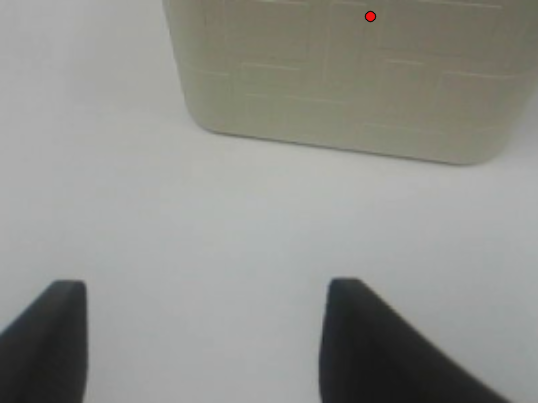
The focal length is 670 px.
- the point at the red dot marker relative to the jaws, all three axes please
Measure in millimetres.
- 93 mm to the right, 14 mm up and 252 mm forward from the fingertips.
